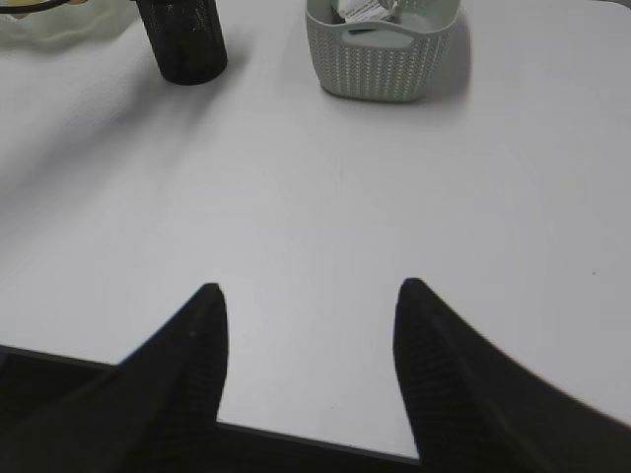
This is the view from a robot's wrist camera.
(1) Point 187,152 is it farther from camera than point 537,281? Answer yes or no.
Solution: yes
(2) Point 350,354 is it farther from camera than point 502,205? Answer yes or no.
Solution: no
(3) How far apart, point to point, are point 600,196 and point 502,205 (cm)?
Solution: about 9 centimetres
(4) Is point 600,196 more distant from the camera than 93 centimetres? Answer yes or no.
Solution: no
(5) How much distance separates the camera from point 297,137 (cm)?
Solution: about 49 centimetres
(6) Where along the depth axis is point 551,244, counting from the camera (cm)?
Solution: about 40 centimetres
